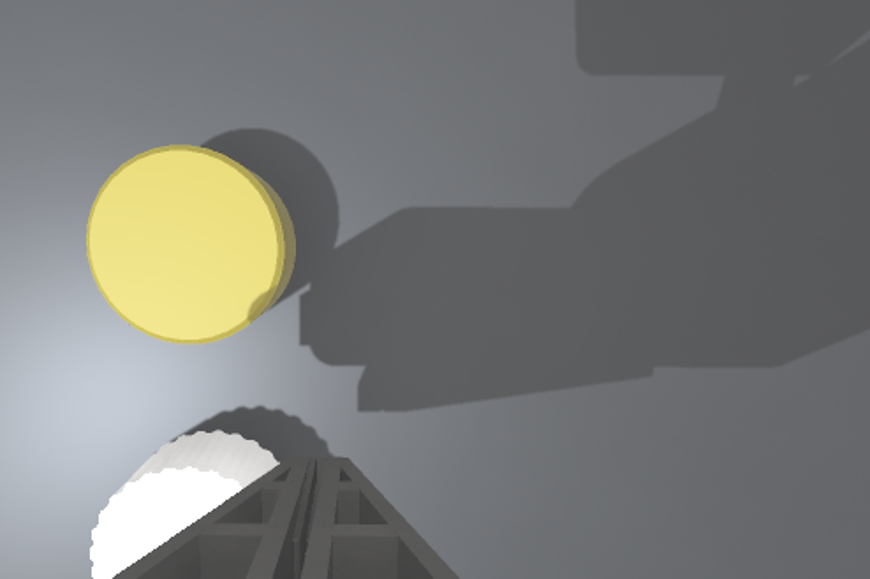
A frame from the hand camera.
Prompt: left/right distance from the fingertips to the cylinder
A) 2.9 cm right
B) 2.9 cm left
Response: B

Prompt: What lateral and vertical jog brings the TCP onto the line toward point (428, 241)?
A) 2.8 cm left and 5.1 cm up
B) 2.8 cm right and 5.1 cm down
C) 2.8 cm left and 5.1 cm down
D) 2.8 cm right and 5.1 cm up
Response: D

Prompt: How far ahead, along the approach direction, is the cylinder from the gripper fingers? [cm]
Response: 0.8 cm

Prompt: pointing at point (41, 328): required horizontal and vertical move
A) 7.9 cm right and 2.8 cm down
B) 7.9 cm left and 2.8 cm up
C) 7.9 cm left and 2.8 cm down
D) 7.9 cm right and 2.8 cm up
Response: B

Prompt: if the hand moves 5 cm straight ahead, does it still fall short of point (41, 328)
A) Yes
B) No
Response: B

Prompt: Estimate the distance from the camera to point (428, 241).
A) 9.1 cm
B) 15.0 cm
C) 5.6 cm
Response: B

Prompt: Homework: in the wrist camera image, how far above or below the gripper axis is the cylinder?
A) 5.2 cm up
B) 5.2 cm down
Response: A

